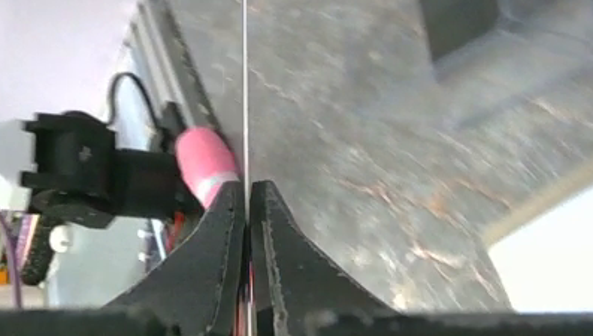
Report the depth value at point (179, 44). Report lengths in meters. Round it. 0.67m, roughly.
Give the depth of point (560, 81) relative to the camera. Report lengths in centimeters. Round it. Around 28cm.
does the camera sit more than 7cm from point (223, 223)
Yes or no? Yes
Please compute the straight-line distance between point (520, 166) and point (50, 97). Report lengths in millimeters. About 710mm, straight-line.
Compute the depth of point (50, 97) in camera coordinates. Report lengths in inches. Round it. 34in or so.
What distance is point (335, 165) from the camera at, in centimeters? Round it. Around 42cm.
